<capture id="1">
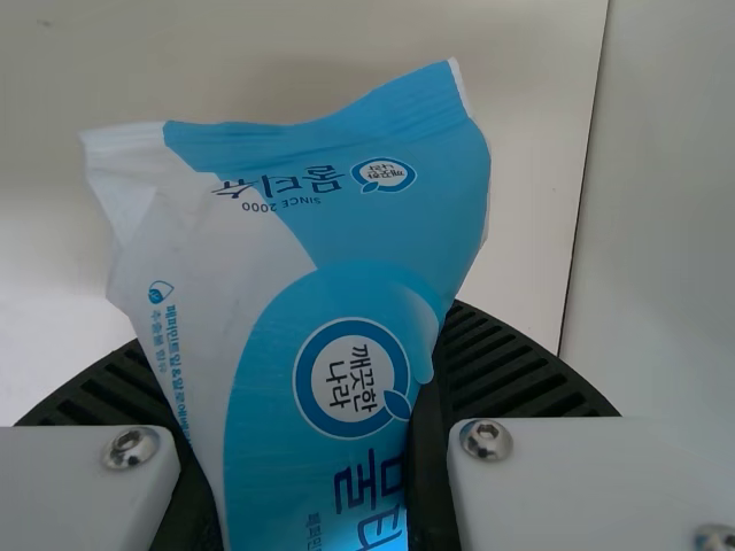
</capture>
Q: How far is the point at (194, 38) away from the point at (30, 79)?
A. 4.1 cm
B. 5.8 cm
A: A
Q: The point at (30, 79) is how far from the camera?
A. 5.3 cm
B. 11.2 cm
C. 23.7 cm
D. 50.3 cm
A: B
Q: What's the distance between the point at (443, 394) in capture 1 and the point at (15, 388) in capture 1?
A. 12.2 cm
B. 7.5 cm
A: A
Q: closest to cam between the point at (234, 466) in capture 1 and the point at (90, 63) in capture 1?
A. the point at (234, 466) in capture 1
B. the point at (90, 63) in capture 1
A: A
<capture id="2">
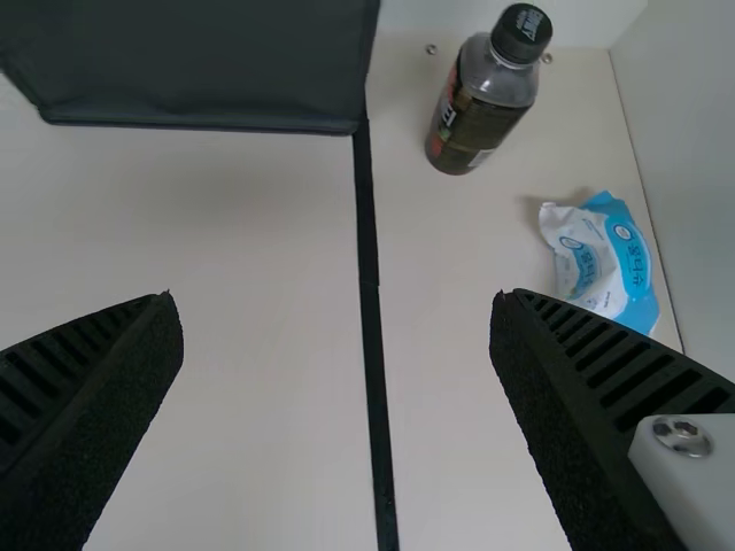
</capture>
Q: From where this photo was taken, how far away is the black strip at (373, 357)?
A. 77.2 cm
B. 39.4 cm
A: B
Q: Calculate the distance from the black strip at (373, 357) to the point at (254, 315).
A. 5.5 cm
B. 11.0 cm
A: B
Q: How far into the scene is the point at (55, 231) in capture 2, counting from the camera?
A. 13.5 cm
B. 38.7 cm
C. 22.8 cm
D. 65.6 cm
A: B
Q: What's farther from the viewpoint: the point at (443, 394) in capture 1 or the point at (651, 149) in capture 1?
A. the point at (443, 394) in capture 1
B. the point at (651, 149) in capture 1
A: B
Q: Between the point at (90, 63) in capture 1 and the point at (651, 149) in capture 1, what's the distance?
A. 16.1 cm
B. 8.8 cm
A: A
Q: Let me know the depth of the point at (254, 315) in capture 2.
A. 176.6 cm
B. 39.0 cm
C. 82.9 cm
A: B
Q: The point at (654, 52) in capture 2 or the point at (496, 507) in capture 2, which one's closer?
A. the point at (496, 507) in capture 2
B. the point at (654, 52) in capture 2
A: A
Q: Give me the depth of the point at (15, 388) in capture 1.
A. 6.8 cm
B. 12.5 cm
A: B
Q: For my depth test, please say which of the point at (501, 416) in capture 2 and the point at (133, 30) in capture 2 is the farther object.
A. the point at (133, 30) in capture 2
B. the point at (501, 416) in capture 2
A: B
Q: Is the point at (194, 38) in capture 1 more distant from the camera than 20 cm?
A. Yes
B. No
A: B
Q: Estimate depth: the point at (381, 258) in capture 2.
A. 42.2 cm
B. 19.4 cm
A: A
